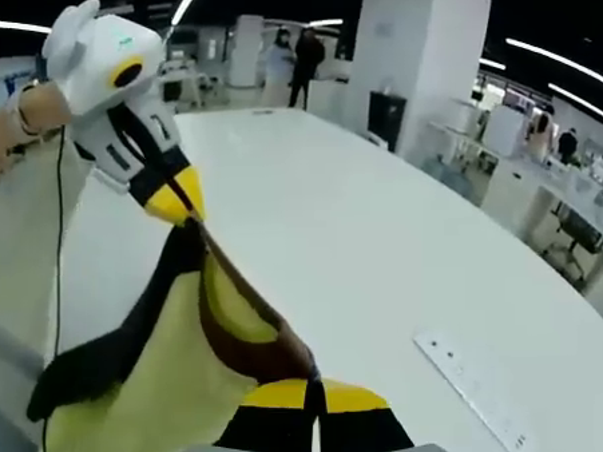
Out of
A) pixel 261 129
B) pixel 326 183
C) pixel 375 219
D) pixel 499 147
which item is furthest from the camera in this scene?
pixel 499 147

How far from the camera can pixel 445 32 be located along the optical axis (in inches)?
80.80

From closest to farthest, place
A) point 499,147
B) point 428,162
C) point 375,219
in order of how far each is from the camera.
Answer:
point 375,219
point 499,147
point 428,162

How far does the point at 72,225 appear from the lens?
21.60 inches

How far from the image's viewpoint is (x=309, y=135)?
1242 mm

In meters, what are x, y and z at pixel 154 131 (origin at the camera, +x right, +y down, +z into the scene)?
(-0.119, -0.079, 0.200)

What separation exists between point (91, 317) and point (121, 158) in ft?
1.104

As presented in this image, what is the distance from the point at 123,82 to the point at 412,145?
2870 mm

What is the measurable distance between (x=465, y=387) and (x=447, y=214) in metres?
0.557

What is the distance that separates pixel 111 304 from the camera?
0.388 metres

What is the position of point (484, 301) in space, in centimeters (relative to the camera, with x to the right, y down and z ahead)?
(37.3, 14.6, 47.5)

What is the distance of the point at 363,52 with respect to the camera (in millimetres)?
2753

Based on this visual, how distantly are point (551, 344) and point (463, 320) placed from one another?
0.241 metres

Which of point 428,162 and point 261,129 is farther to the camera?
point 428,162

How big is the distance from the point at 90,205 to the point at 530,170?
2587 mm

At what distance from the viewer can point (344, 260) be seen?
0.543m

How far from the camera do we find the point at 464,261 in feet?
1.912

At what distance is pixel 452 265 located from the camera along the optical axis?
0.563 metres

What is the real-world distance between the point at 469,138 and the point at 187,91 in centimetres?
494.7

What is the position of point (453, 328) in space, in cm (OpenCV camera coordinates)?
(26.3, 17.2, 41.5)

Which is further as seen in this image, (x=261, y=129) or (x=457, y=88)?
(x=457, y=88)

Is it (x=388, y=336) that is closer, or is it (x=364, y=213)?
(x=388, y=336)

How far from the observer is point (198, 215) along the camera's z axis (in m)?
0.222
